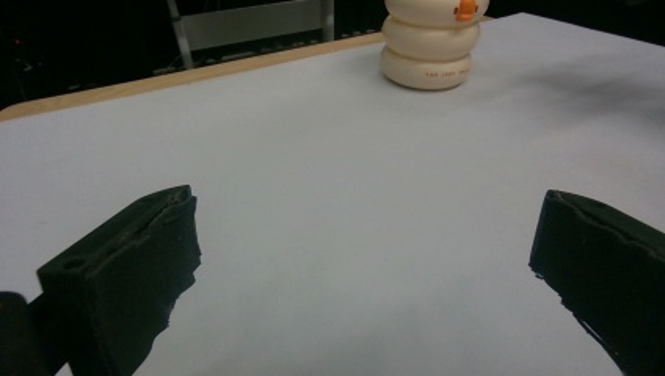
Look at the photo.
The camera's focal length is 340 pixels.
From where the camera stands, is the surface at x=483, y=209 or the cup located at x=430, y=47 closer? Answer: the surface at x=483, y=209
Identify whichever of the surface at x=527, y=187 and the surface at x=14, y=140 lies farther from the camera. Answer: the surface at x=14, y=140
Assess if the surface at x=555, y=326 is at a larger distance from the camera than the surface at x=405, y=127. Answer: no
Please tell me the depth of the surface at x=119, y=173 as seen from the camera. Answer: 26.4 centimeters
